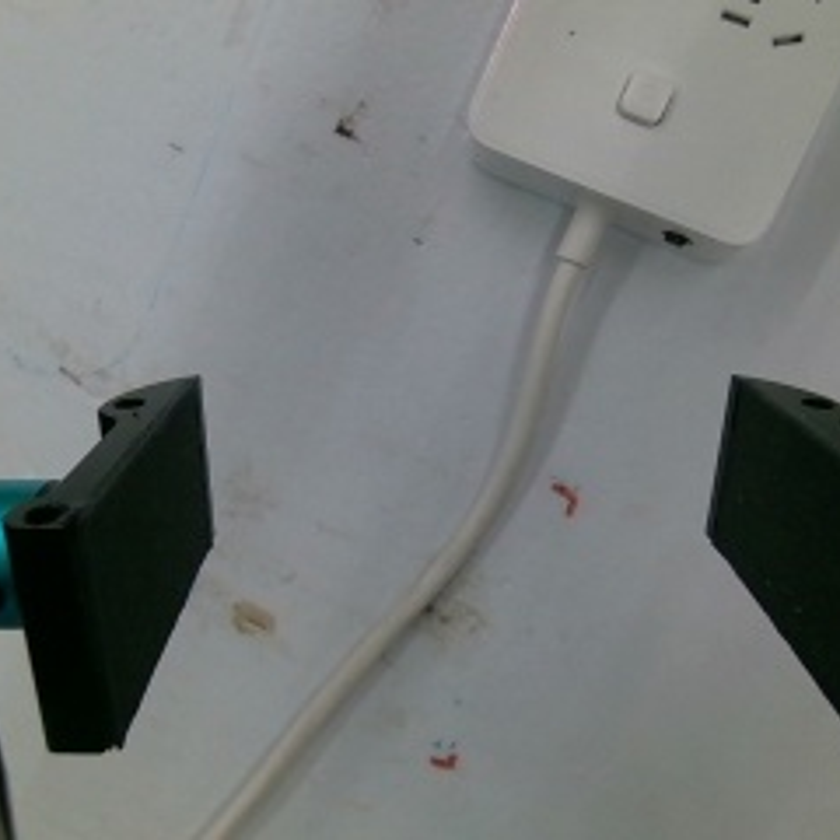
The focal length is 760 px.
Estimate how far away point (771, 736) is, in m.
0.229
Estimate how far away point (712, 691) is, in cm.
23.2
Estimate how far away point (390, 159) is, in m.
0.241
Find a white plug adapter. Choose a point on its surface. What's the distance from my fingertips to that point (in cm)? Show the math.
Where the fingertips would meet: pixel (464, 463), depth ≈ 11.2 cm
White plug adapter: pixel (649, 99), depth ≈ 19.7 cm
Forward = object depth - fingertip depth = 19.7 - 11.2 = 8.5 cm
Right of the fingertips ≈ 5.7 cm
Down from the fingertips ≈ -9.0 cm
Total distance = √(forward² + right² + down²) = √(8.5² + 5.7² + (-9.0)²) = 13.6 cm
